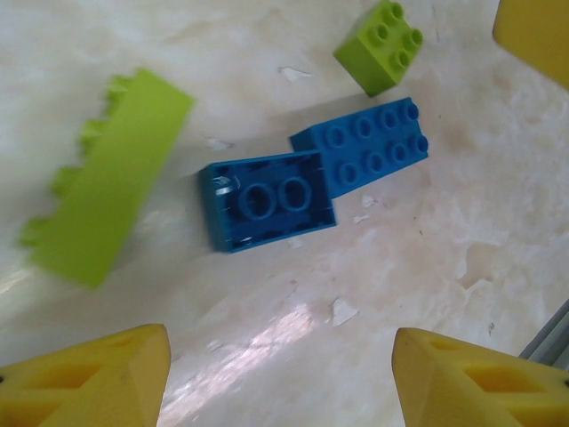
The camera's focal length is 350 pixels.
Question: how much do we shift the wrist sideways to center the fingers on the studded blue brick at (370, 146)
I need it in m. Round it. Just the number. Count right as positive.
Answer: +0.04

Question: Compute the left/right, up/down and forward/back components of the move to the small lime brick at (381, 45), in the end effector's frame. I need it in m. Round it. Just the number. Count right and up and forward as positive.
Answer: (+0.05, +0.07, +0.11)

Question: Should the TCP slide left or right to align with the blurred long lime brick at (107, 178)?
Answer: left

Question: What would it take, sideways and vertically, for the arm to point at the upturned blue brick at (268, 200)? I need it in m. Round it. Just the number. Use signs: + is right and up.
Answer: (-0.01, +0.02)

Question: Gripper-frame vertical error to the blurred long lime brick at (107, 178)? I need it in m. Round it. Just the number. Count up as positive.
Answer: +0.04

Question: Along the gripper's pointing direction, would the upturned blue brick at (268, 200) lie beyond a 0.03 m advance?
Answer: Yep

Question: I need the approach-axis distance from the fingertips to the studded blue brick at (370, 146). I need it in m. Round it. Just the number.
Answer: 0.09

